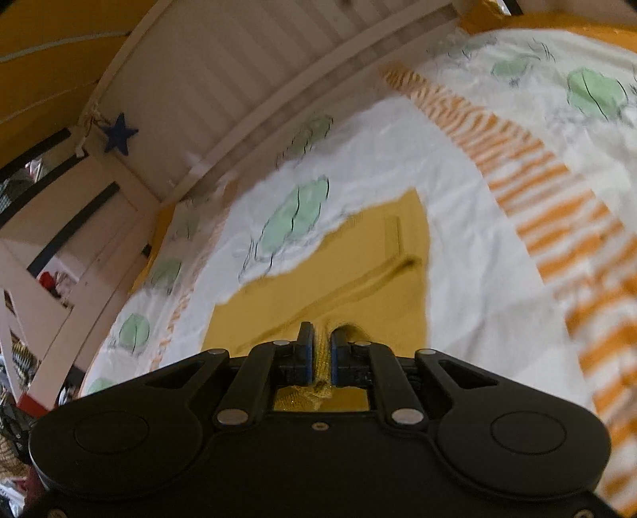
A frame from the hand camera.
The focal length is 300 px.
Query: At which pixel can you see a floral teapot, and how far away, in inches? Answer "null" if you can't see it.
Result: null
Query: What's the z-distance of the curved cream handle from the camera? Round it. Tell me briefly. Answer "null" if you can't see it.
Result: null
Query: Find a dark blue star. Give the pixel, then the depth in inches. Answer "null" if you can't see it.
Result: (120, 134), 46 inches
